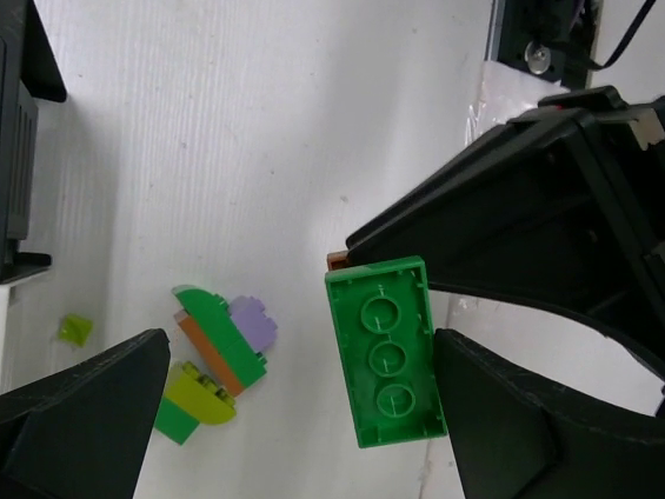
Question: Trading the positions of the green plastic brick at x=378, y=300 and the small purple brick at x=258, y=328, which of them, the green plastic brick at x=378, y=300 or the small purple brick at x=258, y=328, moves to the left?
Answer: The green plastic brick

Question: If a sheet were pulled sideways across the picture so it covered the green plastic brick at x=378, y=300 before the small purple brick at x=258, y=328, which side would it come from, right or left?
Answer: Right

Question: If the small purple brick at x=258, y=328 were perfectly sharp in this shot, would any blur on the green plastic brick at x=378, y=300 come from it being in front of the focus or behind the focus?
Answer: In front of the focus

